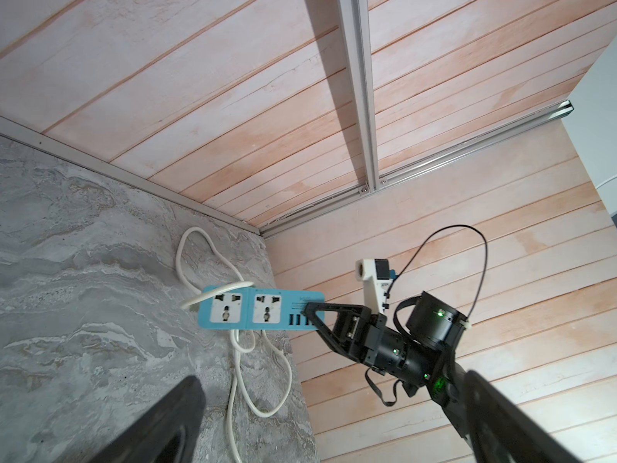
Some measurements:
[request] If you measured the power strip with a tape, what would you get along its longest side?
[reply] about 140 mm
